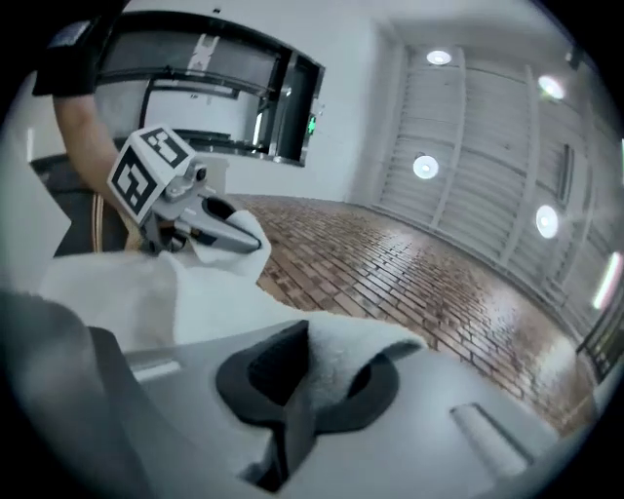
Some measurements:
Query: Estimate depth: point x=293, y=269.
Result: Approx. 0.54 m
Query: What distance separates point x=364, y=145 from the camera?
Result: Approx. 2.87 m
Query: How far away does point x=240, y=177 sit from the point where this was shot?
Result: Approx. 1.85 m
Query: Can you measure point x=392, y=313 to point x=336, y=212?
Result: Approx. 1.33 m
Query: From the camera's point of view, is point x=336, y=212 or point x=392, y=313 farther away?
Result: Point x=336, y=212
